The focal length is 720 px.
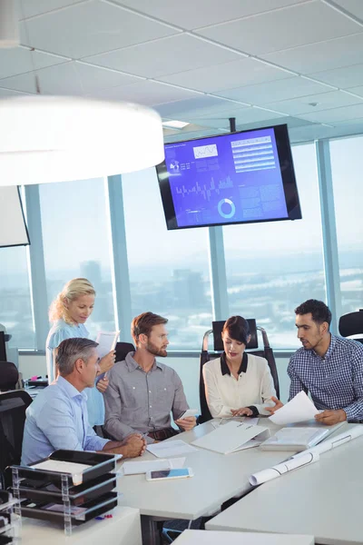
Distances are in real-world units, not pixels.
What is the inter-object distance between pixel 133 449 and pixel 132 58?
2104 mm

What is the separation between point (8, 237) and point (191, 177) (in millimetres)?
2037

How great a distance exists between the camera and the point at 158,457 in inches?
140

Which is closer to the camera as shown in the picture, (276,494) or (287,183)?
(276,494)

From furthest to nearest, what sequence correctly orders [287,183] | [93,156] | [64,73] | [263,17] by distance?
[287,183] → [64,73] → [263,17] → [93,156]

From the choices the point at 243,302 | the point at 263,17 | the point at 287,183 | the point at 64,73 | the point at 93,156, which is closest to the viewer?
the point at 93,156

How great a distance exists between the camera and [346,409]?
4.08 metres

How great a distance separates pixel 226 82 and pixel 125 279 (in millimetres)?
3926

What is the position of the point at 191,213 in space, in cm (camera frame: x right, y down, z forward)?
(8, -47, 576)

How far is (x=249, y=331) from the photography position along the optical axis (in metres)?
4.68

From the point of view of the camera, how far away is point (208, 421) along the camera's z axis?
14.3 feet

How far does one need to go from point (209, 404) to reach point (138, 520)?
183 cm

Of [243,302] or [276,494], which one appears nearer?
[276,494]

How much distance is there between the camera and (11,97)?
6.67 ft

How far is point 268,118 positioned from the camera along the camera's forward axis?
6297 millimetres

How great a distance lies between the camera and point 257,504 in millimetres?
2764

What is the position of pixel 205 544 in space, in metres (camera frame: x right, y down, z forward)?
(0.08, 0.89, 2.38)

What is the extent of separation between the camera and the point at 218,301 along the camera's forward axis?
7859 millimetres

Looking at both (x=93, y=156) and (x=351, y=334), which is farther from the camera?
(x=351, y=334)

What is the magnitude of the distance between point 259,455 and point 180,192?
2737mm

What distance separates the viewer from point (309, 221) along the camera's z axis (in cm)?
741

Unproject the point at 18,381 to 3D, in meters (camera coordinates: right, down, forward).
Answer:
(-1.26, 0.84, 5.57)

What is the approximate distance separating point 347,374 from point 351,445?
0.77m
